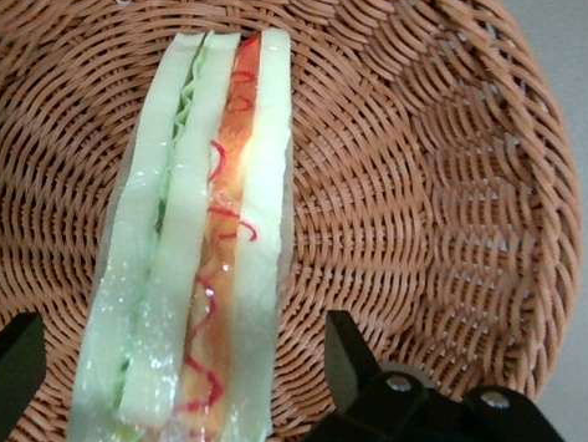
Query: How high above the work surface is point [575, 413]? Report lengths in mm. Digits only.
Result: 0
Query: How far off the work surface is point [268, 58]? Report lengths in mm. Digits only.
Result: 45
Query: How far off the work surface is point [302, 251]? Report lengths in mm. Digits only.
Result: 15
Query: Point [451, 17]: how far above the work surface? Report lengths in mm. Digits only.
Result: 57
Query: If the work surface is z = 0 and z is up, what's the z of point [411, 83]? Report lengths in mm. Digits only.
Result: 26
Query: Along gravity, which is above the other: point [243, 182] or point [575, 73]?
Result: point [243, 182]
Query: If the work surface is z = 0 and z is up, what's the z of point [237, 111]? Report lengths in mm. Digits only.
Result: 62
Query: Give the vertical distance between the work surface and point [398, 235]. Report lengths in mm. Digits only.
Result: 16
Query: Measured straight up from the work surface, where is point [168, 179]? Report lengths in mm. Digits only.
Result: 79
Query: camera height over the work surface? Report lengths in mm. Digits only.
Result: 225
